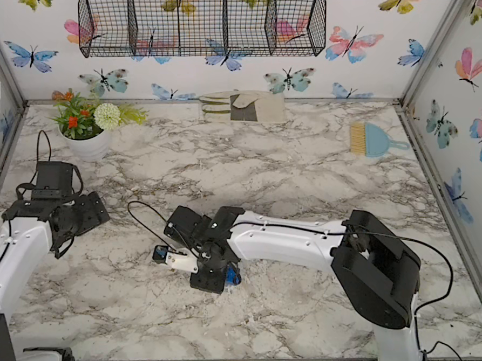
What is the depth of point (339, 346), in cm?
81.2
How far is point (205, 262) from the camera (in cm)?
73.9
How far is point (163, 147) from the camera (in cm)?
112.4
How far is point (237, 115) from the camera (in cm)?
119.1
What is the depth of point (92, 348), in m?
0.810
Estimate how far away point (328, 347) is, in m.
0.808
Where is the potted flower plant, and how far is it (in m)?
(85, 125), 0.986 m
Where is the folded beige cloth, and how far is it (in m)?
(251, 106), 1.223 m
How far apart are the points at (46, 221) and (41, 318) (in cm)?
36.9
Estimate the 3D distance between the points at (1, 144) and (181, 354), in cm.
78.6
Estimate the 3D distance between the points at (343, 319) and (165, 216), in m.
0.447
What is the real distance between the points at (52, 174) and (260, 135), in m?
0.642
